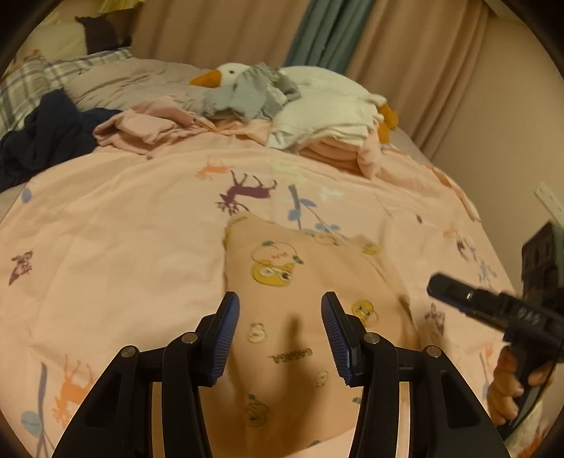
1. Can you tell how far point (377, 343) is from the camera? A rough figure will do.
Point (377, 343) lies at roughly 7 centimeters from the camera.
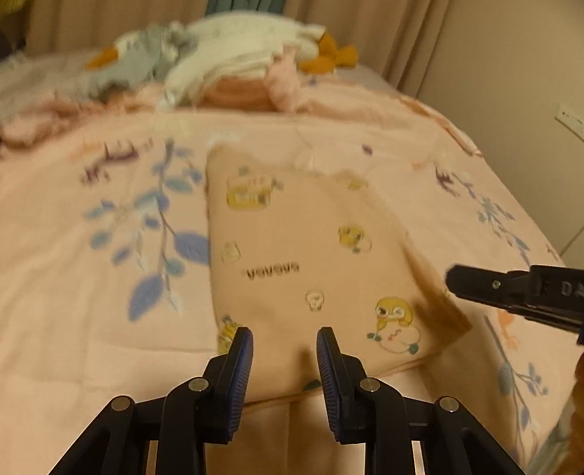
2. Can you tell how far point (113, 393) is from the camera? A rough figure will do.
Point (113, 393) lies at roughly 11 centimeters from the camera.
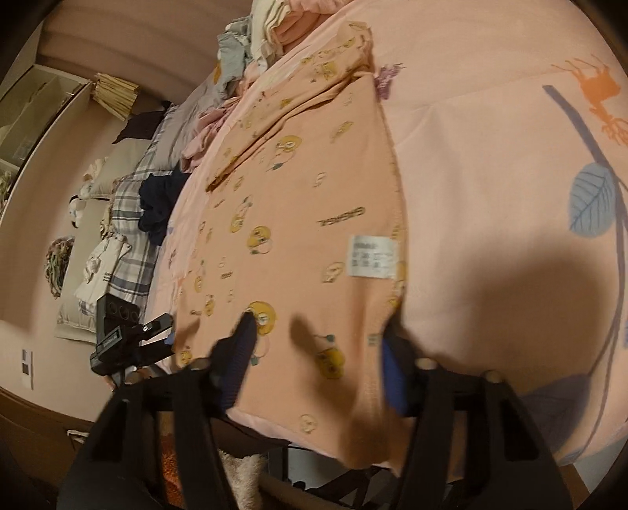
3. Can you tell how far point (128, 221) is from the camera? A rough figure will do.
Point (128, 221) lies at roughly 75 centimeters from the camera.
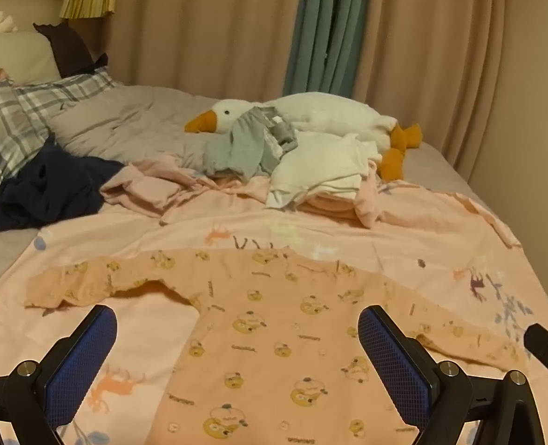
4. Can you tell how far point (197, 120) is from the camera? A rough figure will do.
Point (197, 120) lies at roughly 92 centimeters from the camera.
